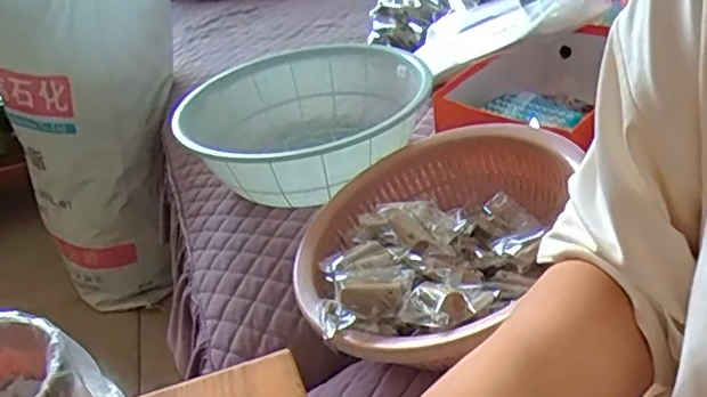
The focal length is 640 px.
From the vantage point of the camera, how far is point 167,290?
140.2 cm

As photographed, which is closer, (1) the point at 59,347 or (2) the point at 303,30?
(1) the point at 59,347

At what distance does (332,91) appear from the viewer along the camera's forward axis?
959 millimetres

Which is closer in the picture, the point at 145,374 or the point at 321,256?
the point at 321,256

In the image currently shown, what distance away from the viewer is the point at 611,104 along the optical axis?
0.956 ft

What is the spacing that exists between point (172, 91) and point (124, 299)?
1.520 ft

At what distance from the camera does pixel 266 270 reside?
2.381 ft

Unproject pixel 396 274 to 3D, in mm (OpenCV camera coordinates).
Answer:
(37, 66, 558)

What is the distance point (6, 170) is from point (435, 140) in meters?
1.315

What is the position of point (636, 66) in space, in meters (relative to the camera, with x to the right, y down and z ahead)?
(0.117, -0.054, 0.266)

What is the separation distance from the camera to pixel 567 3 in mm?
848

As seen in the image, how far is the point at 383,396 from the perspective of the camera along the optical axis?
1.893ft

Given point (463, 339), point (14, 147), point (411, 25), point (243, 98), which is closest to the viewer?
point (463, 339)

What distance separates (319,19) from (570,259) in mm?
1144

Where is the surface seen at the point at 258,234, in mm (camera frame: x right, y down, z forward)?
(-115, 43, 776)

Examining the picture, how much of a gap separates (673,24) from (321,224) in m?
0.458

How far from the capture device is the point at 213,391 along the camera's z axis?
1.517 ft

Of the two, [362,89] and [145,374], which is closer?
[362,89]

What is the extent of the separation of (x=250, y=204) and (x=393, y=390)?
0.336 metres

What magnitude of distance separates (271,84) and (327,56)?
0.094m

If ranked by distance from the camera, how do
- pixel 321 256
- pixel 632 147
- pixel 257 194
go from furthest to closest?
pixel 257 194, pixel 321 256, pixel 632 147

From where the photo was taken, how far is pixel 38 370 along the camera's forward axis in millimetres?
429

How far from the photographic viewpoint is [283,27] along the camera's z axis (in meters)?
1.382
